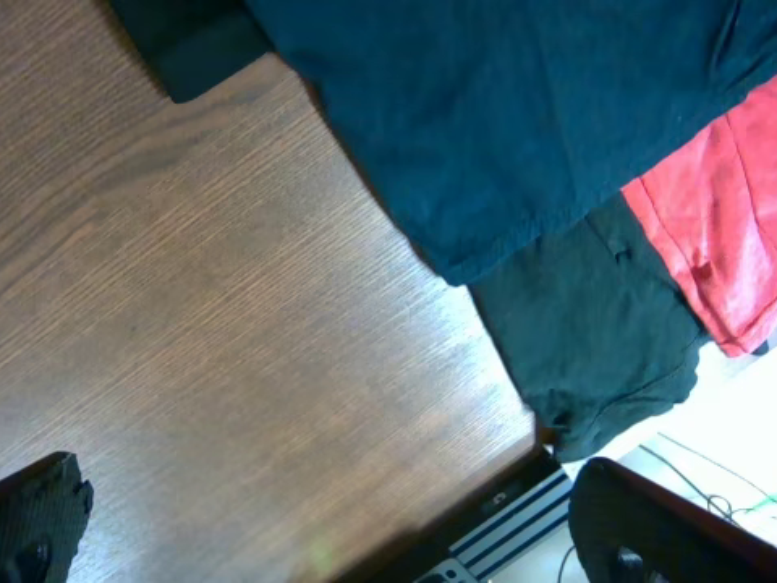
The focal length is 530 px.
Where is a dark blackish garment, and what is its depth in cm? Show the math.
Location: (596, 331)
Opposite edges: (512, 378), (673, 282)
Apparent size = √((673 − 512)² + (378 − 282)²) = 187 px
True size ≈ 11.9 cm
Depth = focal length × true size ÷ apparent size = 530 × 11.9 ÷ 187 = 33.7 cm
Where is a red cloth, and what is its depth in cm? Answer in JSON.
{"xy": [740, 203], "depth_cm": 31.5}
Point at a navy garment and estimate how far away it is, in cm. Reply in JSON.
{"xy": [510, 104], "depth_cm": 25.9}
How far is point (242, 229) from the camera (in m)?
0.275
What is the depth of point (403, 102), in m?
0.256
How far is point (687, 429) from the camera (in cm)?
41.3
